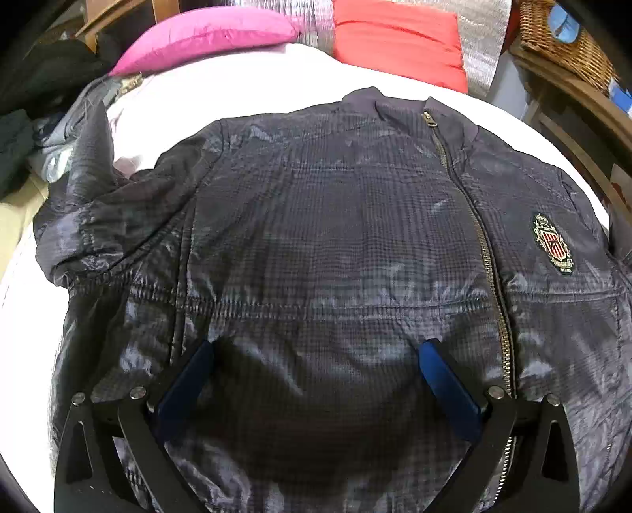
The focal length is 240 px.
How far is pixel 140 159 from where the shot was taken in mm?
199

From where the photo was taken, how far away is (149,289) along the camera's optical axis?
0.367 ft

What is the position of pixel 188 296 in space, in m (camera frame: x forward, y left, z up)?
(0.115, 0.067, -0.013)

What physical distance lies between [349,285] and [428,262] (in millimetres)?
46

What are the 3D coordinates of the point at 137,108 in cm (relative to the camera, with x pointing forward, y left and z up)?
(31.2, 37.0, 34.0)

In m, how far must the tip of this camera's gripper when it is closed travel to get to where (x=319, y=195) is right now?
0.085

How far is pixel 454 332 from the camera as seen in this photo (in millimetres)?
106

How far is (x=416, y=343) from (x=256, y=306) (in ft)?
0.264

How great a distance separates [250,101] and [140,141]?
166 mm

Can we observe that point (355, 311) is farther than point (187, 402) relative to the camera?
Yes

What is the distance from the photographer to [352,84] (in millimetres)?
311

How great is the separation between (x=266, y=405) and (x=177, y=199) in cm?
13.9

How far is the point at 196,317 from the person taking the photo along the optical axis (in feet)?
0.365

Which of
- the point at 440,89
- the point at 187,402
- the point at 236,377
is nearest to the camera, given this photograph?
the point at 187,402

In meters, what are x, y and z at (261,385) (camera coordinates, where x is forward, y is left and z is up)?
(0.097, 0.024, -0.050)

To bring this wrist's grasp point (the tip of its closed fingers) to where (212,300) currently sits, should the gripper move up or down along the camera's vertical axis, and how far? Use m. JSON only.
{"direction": "up", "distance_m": 0.020}

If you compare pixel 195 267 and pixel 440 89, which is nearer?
pixel 195 267

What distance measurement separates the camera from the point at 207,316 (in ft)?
0.367

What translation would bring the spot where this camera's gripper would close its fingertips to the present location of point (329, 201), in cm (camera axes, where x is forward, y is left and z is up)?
(1.7, -0.9, 7.9)

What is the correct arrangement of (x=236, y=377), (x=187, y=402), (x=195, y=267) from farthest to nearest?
(x=195, y=267)
(x=236, y=377)
(x=187, y=402)

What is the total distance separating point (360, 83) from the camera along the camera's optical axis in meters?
0.314

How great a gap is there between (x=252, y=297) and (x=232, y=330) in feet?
0.063

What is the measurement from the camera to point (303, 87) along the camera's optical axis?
1.004 feet

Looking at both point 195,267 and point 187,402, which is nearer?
point 187,402

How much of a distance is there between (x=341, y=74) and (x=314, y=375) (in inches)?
19.30

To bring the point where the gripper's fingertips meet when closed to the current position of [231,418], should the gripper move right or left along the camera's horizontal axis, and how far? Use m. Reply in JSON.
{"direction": "left", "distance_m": 0.036}

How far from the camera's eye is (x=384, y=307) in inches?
4.54
